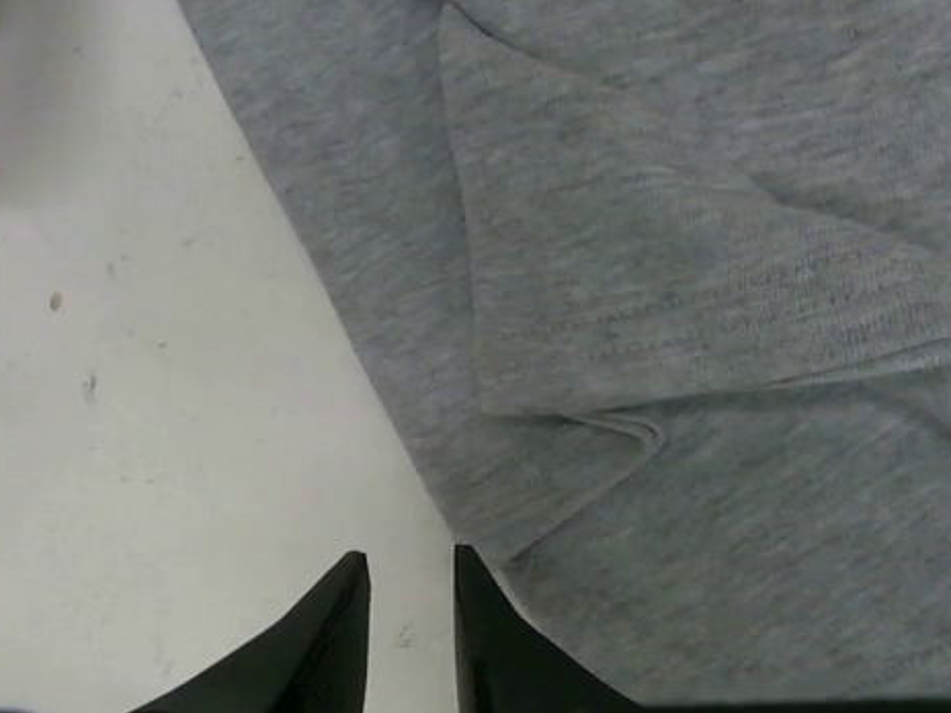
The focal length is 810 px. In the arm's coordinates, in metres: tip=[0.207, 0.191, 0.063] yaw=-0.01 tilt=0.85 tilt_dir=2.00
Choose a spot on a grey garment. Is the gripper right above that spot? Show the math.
Grey garment: pixel (699, 255)
Where the gripper would land: (501, 520)
Gap right in the image ≈ 0.043 m
Gap up in the image ≈ 0.057 m
Image right, in the arm's axes = (cos(yaw), sin(yaw)) = (cos(-0.01), sin(-0.01)) = (1.000, -0.010)
Image up, in the arm's axes = (-sin(yaw), cos(yaw)) = (0.010, 1.000)
Move = gap right × image right + gap up × image up = 0.043 × (1.000, -0.010) + 0.057 × (0.010, 1.000) = (0.044, 0.057) m
Goal = tip + move = (0.207, 0.191) + (0.044, 0.057) = (0.251, 0.248) m
Distance to move = √(0.044² + 0.057²) = 0.072 m
Lined up (within 0.02 m)? 0.072 ≥ 0.02, so no
